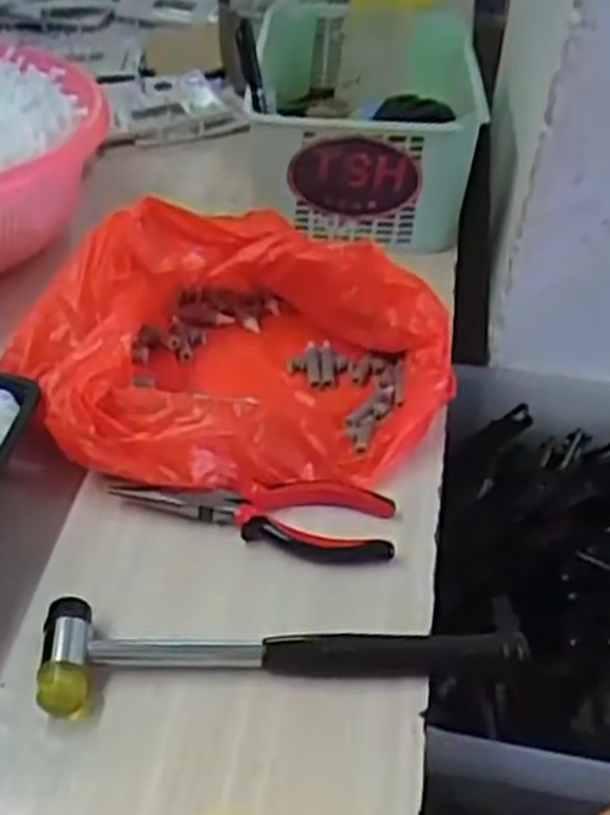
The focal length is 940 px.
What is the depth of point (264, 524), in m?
0.527
